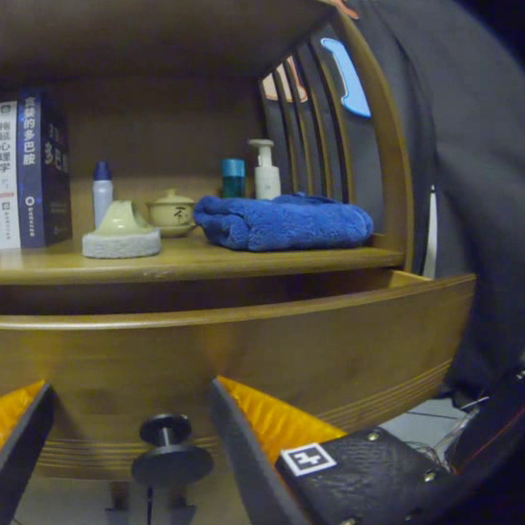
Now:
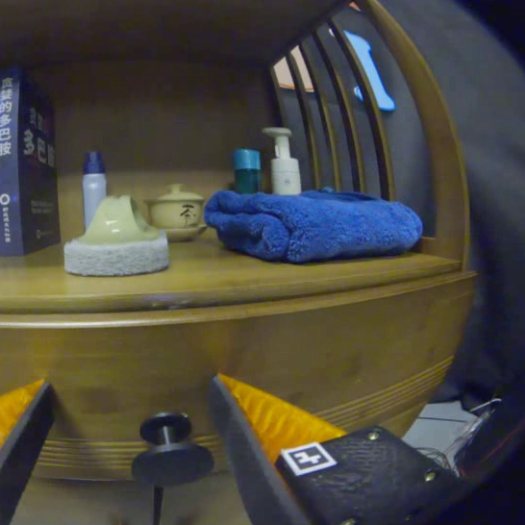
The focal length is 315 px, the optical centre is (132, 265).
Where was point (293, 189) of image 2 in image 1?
[273, 194]
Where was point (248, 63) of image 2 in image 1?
[239, 79]
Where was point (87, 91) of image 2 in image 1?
[97, 106]
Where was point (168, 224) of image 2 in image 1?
[164, 223]
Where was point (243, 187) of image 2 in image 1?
[229, 192]
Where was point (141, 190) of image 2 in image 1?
[143, 194]
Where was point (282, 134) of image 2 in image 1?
[265, 145]
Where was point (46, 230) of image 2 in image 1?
[62, 227]
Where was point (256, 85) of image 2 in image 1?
[246, 98]
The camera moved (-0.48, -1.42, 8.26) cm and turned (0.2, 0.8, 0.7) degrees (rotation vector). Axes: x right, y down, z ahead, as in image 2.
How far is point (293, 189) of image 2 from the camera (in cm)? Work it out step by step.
In image 1: (273, 194)
Lens distortion: too large to triangulate
Depth: about 40.6 cm
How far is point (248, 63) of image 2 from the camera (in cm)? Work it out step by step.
In image 1: (239, 79)
Lens distortion: too large to triangulate
Depth: about 43.9 cm
